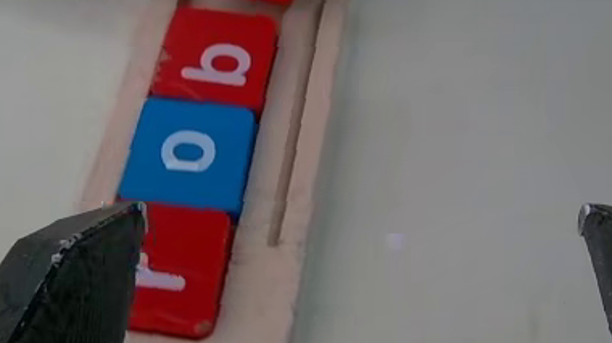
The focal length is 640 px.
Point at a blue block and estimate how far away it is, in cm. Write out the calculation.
Location: (190, 150)
Opposite edges: (133, 145), (249, 164)
Apparent size = √((249 − 133)² + (164 − 145)²) = 118 px
Physical size ≈ 3.2 cm
Depth = focal length × physical size ÷ apparent size = 640 × 3.2 ÷ 118 = 17.4 cm
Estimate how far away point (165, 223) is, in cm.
16.0
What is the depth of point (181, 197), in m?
0.16
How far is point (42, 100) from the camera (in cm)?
18.5
